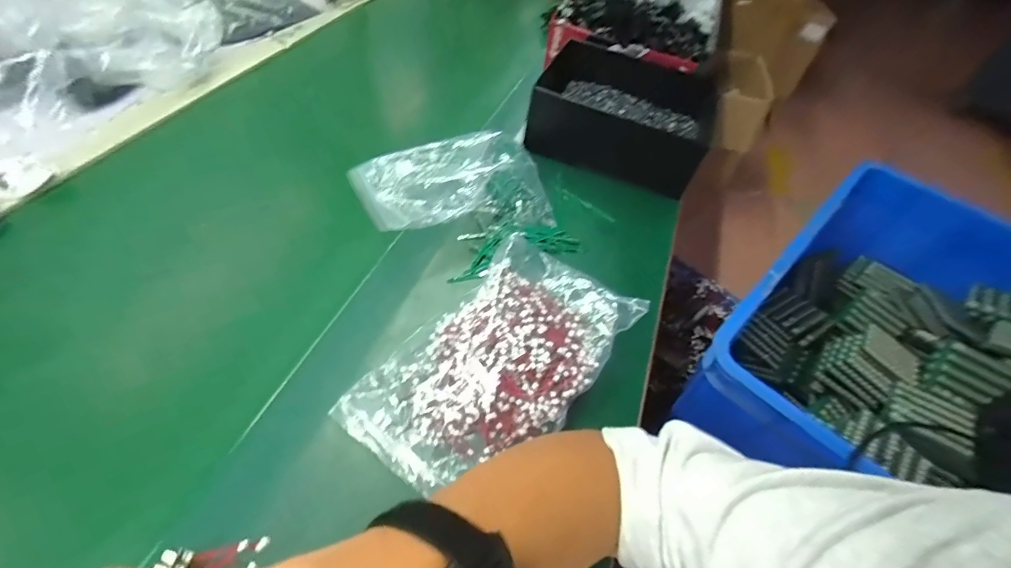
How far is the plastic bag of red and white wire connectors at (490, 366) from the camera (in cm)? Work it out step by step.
Edges: (390, 470), (593, 279)
Actual span ≈ 24.6 cm
Span in pixels = √((593 - 390)² + (470 - 279)²) = 279 px
Focal length ≈ 430 px
Depth = focal length × actual span / span in pixels = 430 × 24.6 / 279 = 37.9 cm
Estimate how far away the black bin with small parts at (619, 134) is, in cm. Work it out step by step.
Edges: (533, 89), (707, 146)
Actual span ≈ 26.2 cm
Span in pixels = √((707 - 533)² + (146 - 89)²) = 183 px
Depth = focal length × actual span / span in pixels = 430 × 26.2 / 183 = 61.6 cm
